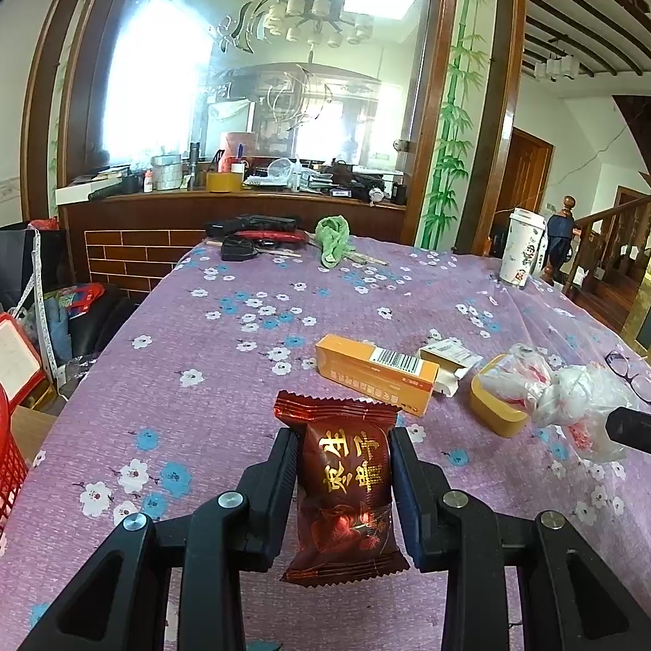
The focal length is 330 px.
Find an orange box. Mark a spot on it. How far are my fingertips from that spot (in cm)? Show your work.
Where the fingertips would meet: pixel (342, 437), depth ≈ 13.1 cm
Orange box: pixel (387, 376), depth ≈ 26.8 cm
Ahead = object depth − fingertip depth = 26.8 − 13.1 = 13.7 cm
Right of the fingertips ≈ 3.7 cm
Down from the fingertips ≈ -1.5 cm
Total distance = √(ahead² + right² + down²) = √(13.7² + 3.7² + (-1.5)²) = 14.3 cm
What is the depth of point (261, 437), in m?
0.235
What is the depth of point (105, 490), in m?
0.162
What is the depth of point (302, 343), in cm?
35.1
